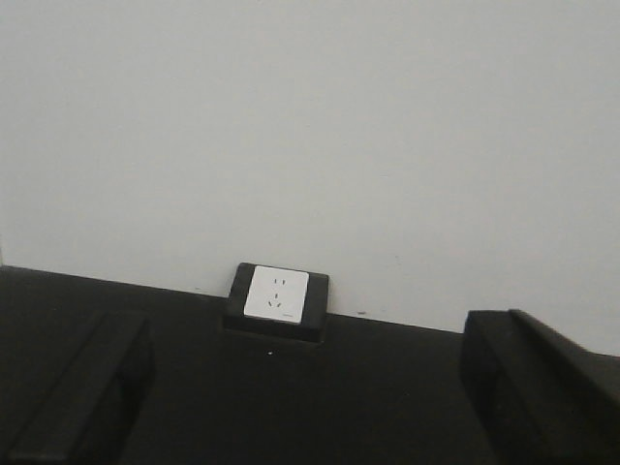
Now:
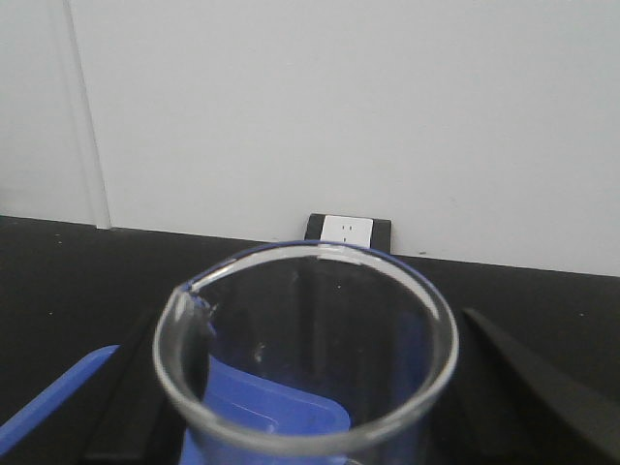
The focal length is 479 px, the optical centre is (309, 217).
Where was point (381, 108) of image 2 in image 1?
[323, 152]
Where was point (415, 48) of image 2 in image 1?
[362, 92]
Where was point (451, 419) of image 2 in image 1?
on the gripper
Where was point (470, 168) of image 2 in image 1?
[415, 223]
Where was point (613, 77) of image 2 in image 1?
[564, 140]
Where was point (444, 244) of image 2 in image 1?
[384, 304]
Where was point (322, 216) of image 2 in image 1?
[252, 266]
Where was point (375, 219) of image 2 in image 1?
[311, 273]
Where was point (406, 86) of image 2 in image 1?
[351, 132]
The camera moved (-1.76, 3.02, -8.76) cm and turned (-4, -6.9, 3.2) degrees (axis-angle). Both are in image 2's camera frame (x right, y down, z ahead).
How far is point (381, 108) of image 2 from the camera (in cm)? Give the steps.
Match in image 1: (323, 152)
Lens distortion: small
Corrected for the turn = (323, 152) rotated by (4, 6.9, -3.2) degrees = (377, 114)
Parallax in y = 114 - 108 = 6 px, too small to triangulate
Depth by eye: about 79.1 cm
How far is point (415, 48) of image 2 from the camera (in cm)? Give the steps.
Match in image 1: (362, 92)
Lens distortion: small
Corrected for the turn = (362, 92) rotated by (4, 6.9, -3.2) degrees = (415, 48)
Parallax in x = 415 - 415 = 0 px, too small to triangulate
Depth by eye: about 74.7 cm
